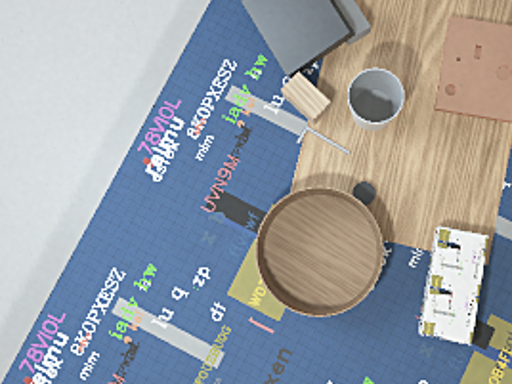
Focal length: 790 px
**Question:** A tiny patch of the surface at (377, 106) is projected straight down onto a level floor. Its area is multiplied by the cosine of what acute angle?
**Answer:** 1 deg

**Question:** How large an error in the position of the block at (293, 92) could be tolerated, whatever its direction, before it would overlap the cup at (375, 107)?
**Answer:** 2.6 centimeters

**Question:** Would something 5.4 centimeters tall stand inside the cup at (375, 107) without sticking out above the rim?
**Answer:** yes

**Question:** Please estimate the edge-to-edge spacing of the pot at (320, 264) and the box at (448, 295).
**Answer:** 6.9 centimeters

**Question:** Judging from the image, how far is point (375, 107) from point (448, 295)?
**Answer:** 27.9 centimeters

